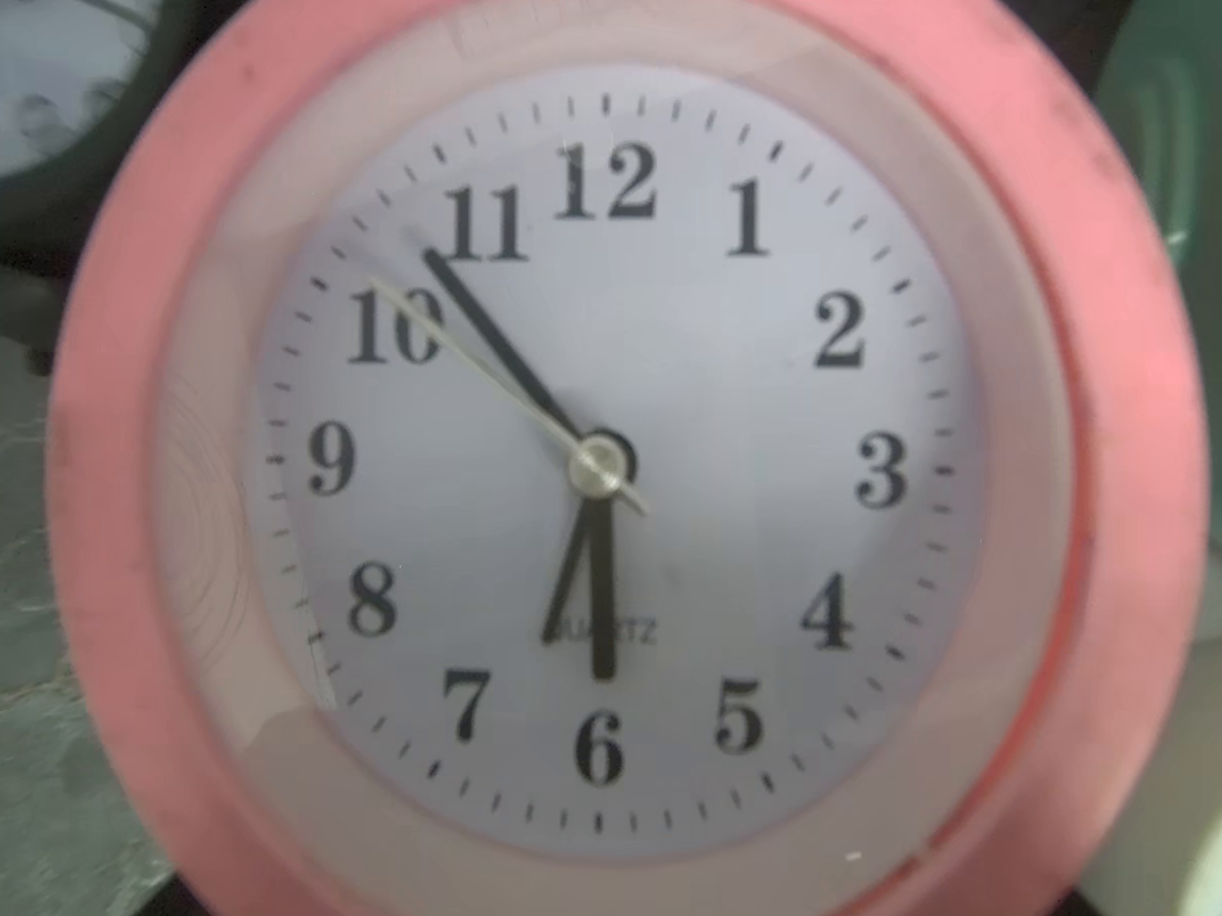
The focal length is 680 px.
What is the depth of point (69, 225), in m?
0.12
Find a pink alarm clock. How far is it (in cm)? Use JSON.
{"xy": [464, 348], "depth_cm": 7.9}
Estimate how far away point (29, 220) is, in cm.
11.4
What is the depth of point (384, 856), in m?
0.06
